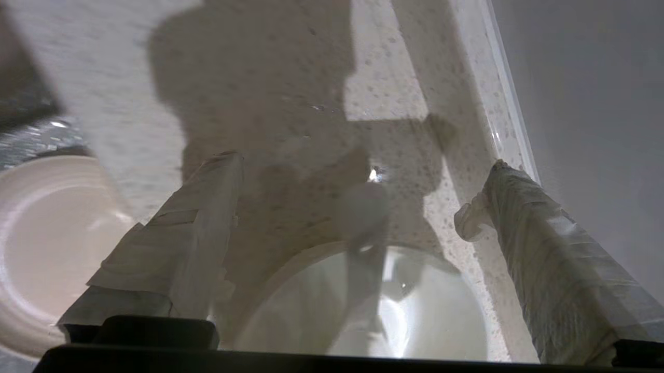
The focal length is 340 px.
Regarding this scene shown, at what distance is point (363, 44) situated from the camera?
168mm

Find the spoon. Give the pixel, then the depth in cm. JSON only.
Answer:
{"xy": [365, 248], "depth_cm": 17.9}

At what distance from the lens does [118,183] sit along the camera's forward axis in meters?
0.143

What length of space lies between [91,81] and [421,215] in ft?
0.556

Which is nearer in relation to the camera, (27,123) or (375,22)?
(375,22)

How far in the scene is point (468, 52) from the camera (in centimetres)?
14.0

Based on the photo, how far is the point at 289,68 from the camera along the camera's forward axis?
15.9 centimetres

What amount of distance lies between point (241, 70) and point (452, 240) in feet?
0.482

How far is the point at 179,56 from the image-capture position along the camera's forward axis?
146 millimetres

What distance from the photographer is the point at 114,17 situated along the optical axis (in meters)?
0.138

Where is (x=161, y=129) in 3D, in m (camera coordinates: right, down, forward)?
(-0.076, -0.026, 0.146)

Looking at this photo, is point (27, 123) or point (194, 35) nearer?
point (194, 35)

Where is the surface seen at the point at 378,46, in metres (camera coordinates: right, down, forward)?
(0.023, -0.073, 0.170)

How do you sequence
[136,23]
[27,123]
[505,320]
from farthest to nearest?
[27,123] → [505,320] → [136,23]

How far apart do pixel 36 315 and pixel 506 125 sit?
432 millimetres

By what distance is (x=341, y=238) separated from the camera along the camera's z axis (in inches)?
6.92

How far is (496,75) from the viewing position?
0.468 feet
